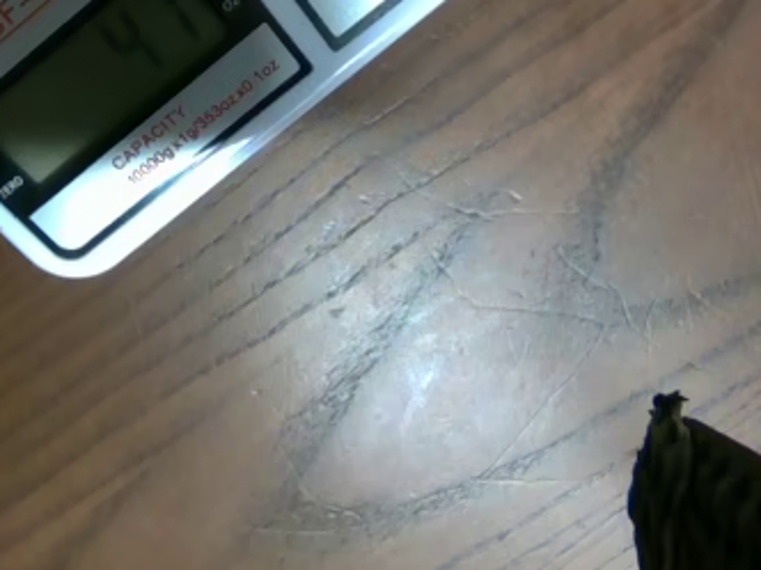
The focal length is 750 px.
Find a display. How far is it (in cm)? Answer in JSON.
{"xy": [127, 60], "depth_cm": 14.9}
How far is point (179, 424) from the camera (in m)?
0.191
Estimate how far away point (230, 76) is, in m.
0.154
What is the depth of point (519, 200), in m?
0.184
